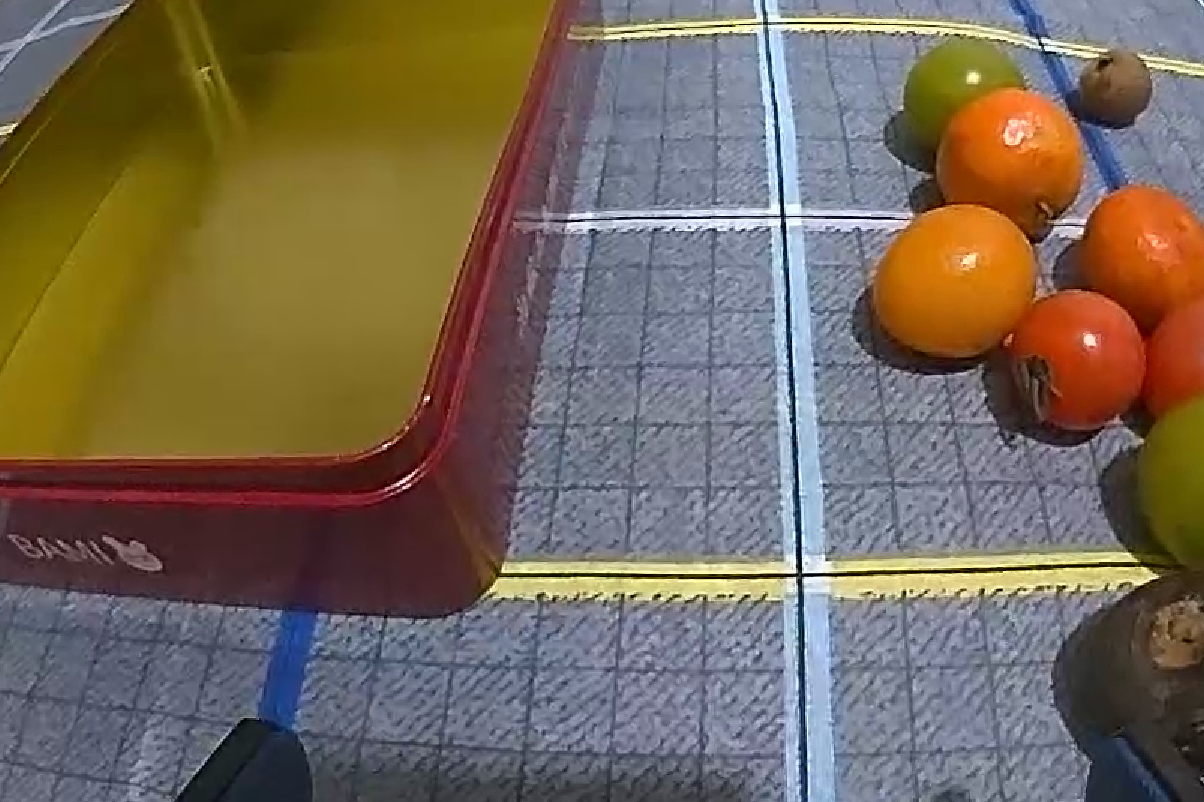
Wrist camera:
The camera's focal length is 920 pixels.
<question>Viewing this image upside down (turned, not mirrored), which side of the dark brown fruit near column 1195, row 658 is the orange near column 954, row 279 on, right or left?</question>
<answer>Right.</answer>
<question>Which way should I push the orange near column 954, row 279 to get it farther from the dark brown fruit near column 1195, row 658: right or left, from the camera's view?</question>
<answer>Left.</answer>
